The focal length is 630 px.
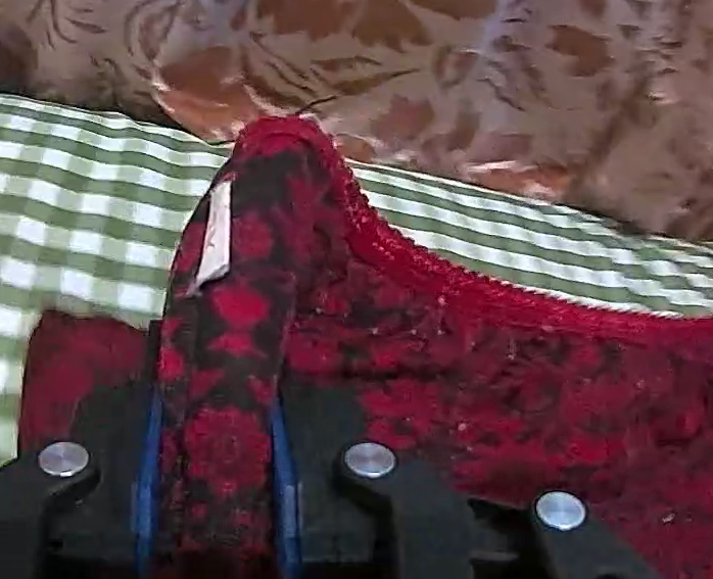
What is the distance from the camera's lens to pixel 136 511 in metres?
0.073

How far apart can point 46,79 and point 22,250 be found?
16.6 centimetres

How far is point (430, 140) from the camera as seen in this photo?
485mm

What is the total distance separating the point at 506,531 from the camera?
81mm

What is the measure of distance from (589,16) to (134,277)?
353 millimetres

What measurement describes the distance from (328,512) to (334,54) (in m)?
0.385

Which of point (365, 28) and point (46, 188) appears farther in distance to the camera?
point (365, 28)

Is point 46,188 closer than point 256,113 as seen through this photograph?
Yes

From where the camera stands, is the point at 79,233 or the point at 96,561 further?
the point at 79,233

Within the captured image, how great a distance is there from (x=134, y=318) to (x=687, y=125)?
415mm

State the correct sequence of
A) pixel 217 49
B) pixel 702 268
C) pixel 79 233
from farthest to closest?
pixel 702 268 → pixel 217 49 → pixel 79 233

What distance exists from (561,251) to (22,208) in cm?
37.2

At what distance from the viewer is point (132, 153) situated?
348 millimetres

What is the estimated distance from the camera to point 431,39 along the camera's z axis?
40.3 centimetres

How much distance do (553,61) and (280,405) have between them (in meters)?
0.424

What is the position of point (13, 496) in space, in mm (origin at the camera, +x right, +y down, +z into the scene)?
(-41, 28, 68)

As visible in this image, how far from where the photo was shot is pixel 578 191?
1.748 feet

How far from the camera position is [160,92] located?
14.91 inches

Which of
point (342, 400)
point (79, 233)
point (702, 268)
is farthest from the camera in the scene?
point (702, 268)

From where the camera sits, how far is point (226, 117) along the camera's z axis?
1.327 ft

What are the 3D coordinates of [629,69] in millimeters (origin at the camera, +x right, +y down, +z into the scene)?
(214, -152, 424)

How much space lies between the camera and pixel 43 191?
0.974 feet

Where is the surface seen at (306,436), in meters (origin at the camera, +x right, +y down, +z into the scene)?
(-0.007, 0.022, 0.093)
